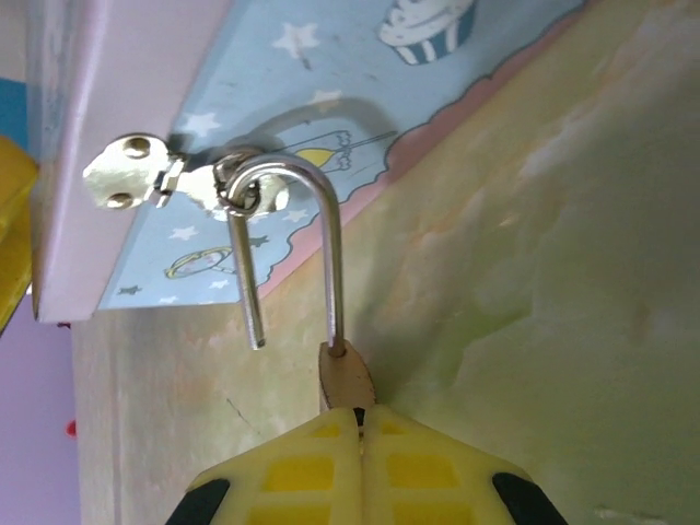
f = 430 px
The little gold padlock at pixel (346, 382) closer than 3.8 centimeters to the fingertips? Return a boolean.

True

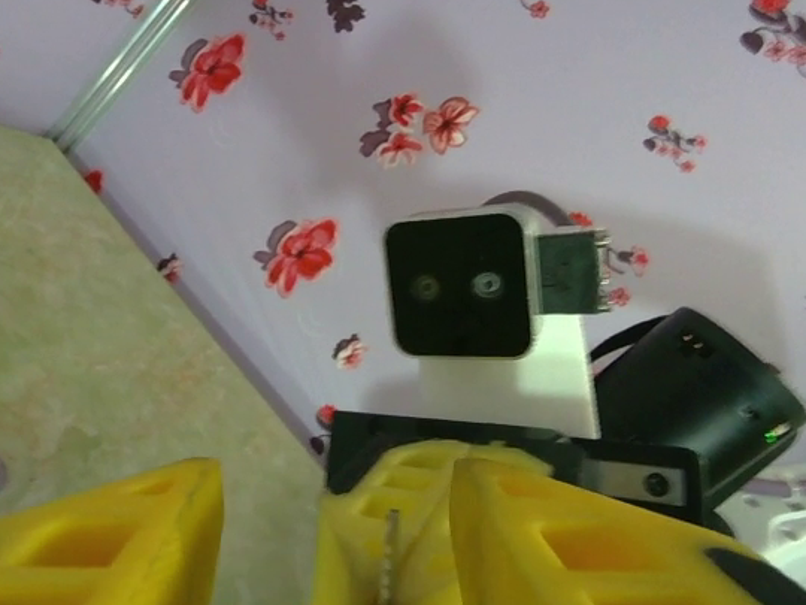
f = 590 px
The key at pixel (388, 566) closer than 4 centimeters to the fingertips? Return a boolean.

True

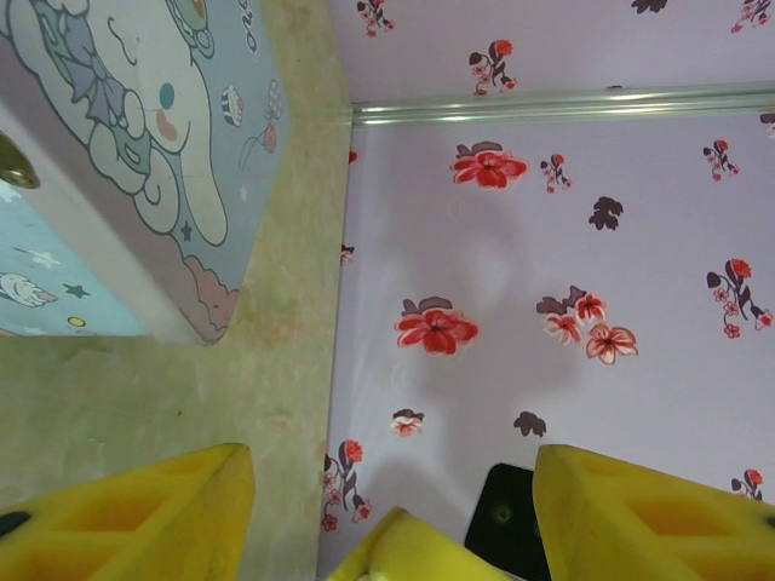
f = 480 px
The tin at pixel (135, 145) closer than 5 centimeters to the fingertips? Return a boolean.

False

